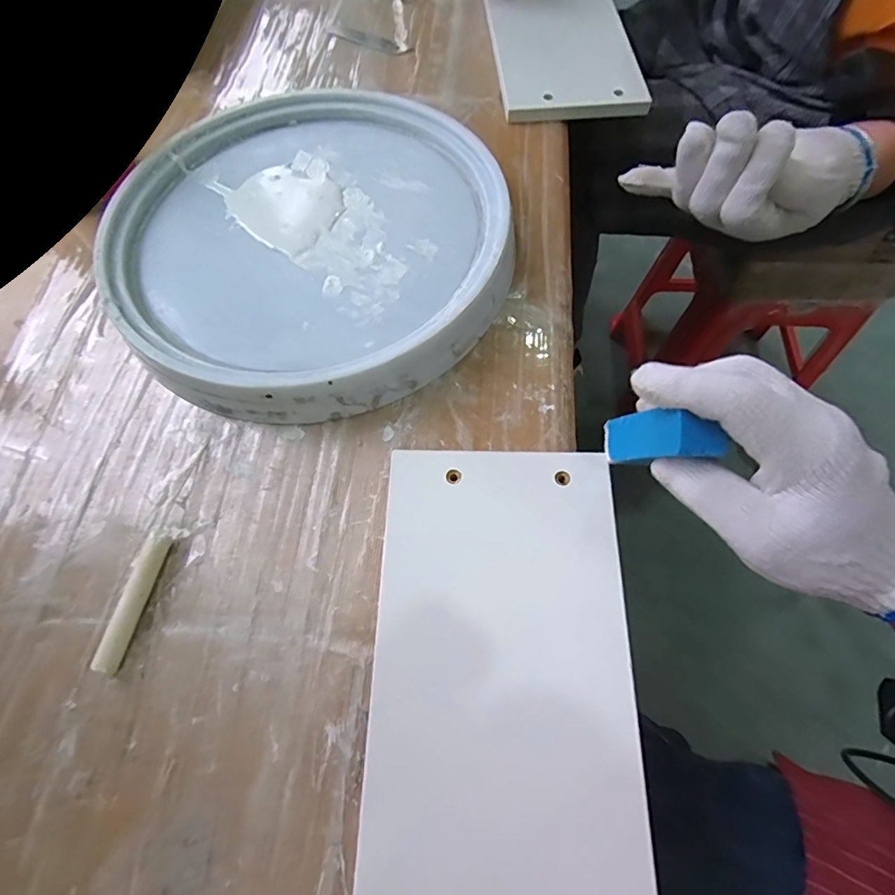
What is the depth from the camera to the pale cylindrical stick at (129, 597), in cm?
27.4
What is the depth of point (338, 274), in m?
0.347
